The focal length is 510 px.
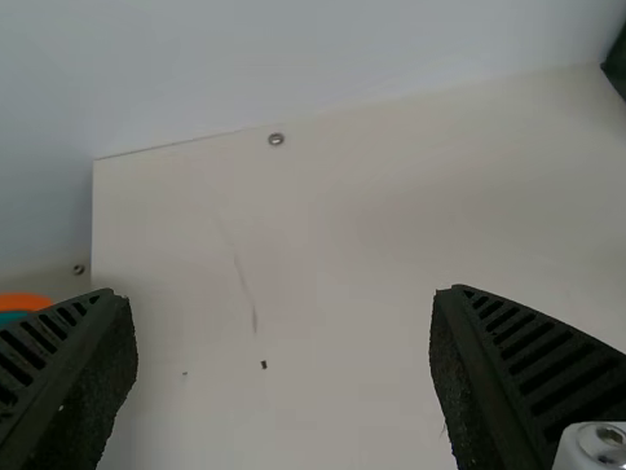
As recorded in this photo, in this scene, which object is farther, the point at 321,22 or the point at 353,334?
the point at 321,22

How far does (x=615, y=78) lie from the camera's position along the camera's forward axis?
459 millimetres

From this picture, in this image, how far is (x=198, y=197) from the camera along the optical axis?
437 millimetres

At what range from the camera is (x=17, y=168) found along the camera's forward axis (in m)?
0.456

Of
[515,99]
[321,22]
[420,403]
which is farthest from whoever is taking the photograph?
[515,99]

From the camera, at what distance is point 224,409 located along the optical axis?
13.66 inches

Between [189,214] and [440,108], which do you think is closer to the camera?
[189,214]

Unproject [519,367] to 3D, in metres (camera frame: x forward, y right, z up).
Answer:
(0.090, 0.037, -0.024)

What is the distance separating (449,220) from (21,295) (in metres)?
0.327

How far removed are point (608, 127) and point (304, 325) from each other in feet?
1.040

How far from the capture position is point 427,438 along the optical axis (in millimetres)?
327

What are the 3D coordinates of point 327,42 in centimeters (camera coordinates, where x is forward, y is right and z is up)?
(41.1, 1.2, 15.4)

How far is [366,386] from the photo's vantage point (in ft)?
1.139

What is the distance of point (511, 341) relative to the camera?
0.313 feet

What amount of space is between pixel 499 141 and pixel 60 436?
0.430m

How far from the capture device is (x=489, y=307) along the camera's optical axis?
10.7 cm

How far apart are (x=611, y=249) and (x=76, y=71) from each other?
431 mm

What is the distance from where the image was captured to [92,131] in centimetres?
43.7

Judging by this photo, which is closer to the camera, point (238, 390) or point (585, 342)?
point (585, 342)

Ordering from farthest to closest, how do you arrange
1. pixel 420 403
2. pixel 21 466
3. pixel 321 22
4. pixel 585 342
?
pixel 321 22 > pixel 420 403 > pixel 585 342 > pixel 21 466

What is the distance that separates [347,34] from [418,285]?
206 mm

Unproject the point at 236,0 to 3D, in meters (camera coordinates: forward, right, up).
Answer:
(0.367, -0.055, 0.167)

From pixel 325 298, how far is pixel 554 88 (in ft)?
0.963
